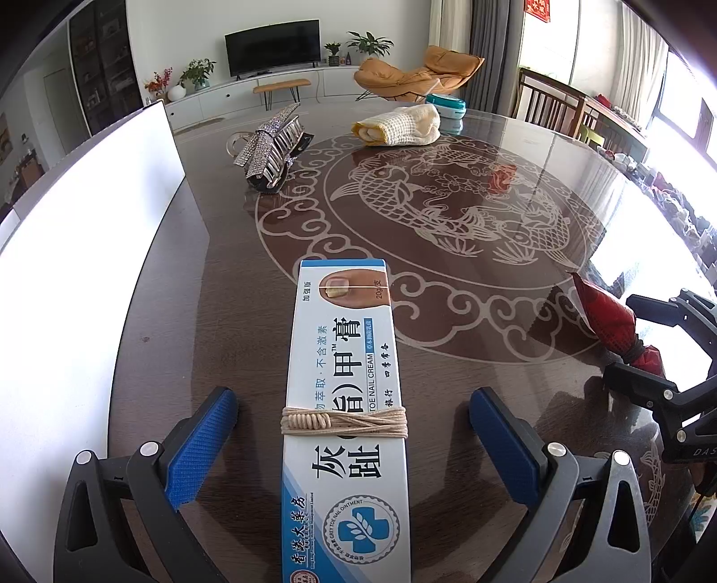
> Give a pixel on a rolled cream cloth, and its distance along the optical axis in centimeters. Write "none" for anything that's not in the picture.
[398, 125], 23.9 centimeters
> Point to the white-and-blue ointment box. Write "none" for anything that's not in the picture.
[345, 403]
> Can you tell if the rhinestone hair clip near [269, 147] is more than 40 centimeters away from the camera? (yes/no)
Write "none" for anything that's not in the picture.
No.
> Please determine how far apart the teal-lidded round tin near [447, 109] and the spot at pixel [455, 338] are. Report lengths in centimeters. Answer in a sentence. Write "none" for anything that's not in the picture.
Between the teal-lidded round tin near [447, 109] and the spot at pixel [455, 338], the distance is 43.0 centimeters.
